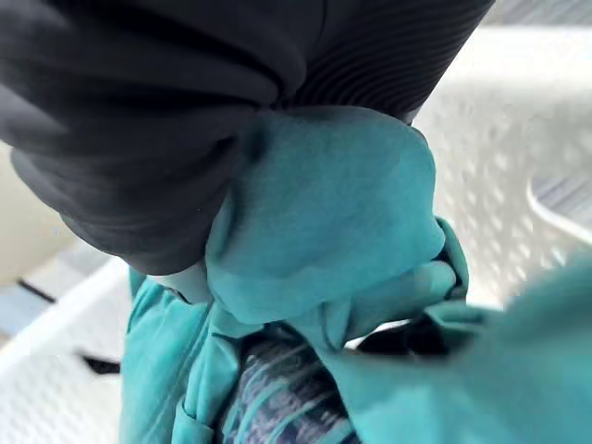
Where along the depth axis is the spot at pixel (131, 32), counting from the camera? 3.2 cm
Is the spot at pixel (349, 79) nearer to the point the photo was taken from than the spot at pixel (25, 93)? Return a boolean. false
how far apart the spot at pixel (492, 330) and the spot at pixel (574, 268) 2.5 cm
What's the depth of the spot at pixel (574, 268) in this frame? 6.5 cm
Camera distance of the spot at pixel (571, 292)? 6.1 cm
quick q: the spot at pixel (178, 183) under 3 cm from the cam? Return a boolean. false
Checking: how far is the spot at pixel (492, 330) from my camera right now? 6.3 cm
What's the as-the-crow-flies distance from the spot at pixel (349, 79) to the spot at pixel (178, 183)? 4.4 cm
